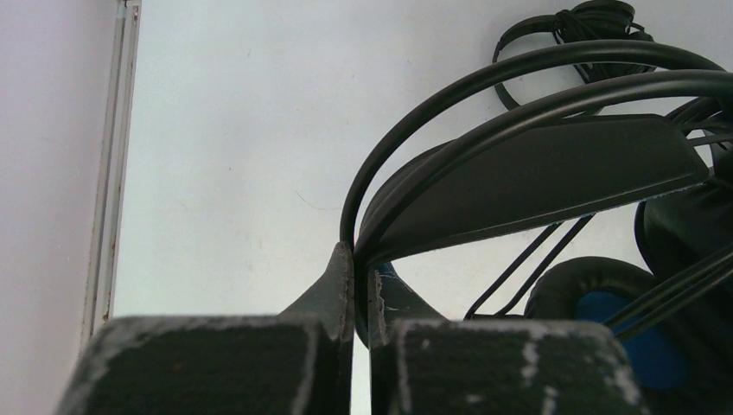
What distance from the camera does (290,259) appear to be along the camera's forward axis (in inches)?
17.57

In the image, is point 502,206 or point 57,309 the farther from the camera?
point 57,309

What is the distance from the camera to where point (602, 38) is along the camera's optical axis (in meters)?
0.424

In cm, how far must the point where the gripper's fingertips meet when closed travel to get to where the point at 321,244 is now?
30.4

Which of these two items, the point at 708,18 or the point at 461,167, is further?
the point at 708,18

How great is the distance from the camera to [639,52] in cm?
11.1

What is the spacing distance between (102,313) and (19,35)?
1.130ft

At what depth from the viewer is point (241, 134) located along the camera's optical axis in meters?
0.485

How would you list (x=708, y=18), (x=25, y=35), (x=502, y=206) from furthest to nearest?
1. (x=708, y=18)
2. (x=25, y=35)
3. (x=502, y=206)

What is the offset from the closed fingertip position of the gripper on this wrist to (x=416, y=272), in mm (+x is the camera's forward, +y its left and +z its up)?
(283, -57, -57)

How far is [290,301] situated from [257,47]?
0.347 m

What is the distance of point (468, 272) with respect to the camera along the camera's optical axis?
428 mm

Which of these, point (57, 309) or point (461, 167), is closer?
point (461, 167)

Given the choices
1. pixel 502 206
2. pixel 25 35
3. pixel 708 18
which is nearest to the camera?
pixel 502 206

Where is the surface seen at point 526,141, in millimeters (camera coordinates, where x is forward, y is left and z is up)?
(120, -51, 22)

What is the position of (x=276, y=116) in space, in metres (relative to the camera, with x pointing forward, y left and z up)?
(0.487, 0.122, 0.121)

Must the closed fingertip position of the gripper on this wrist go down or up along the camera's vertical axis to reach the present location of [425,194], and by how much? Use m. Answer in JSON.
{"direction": "up", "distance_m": 0.022}

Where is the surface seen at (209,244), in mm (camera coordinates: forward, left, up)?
(457, 197, -44)

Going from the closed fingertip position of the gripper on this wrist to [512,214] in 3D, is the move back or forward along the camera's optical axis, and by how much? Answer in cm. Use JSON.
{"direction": "back", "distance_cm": 4.3}

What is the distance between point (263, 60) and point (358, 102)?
5.81 inches

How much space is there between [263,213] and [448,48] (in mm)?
322

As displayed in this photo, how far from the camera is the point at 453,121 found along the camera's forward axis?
0.468 meters

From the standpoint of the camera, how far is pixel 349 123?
478 mm

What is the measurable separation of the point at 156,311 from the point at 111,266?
0.308 ft

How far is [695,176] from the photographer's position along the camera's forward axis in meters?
0.102

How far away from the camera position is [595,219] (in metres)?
0.430

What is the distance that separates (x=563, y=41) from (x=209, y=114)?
47.1 cm
